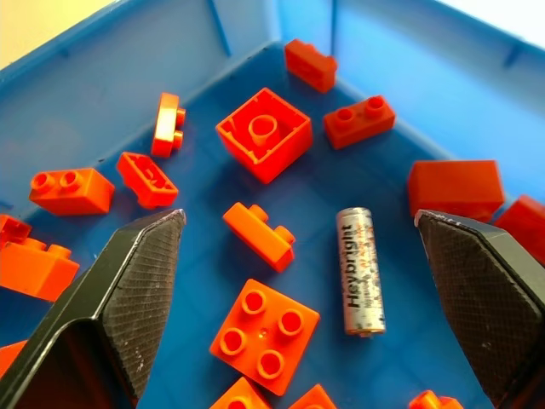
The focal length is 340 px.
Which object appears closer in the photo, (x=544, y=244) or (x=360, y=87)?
(x=544, y=244)

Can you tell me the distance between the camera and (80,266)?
6.16 inches

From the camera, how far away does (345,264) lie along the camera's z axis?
0.131 m

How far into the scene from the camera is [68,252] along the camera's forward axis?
15.5 centimetres

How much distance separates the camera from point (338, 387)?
0.119 m

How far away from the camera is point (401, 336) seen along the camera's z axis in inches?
4.83

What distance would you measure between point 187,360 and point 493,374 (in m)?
0.105

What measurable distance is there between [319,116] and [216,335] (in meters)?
0.118

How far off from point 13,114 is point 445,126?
0.186 metres

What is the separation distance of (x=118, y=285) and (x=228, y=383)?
8.4 centimetres

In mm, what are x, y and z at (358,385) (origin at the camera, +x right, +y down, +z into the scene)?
(32, 65, 119)

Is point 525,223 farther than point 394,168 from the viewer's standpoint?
No

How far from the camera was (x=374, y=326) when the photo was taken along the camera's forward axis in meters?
0.114

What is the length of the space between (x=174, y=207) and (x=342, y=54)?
11.3 cm

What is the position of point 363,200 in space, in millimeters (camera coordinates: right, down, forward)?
(42, -1, 151)

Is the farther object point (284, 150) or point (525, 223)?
point (284, 150)

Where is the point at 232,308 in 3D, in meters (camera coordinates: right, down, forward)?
(-0.014, 0.041, 0.128)

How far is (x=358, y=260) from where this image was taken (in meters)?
0.128

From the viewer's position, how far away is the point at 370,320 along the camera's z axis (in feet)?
0.377

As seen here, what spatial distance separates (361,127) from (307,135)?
2.7cm

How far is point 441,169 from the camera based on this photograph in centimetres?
13.5
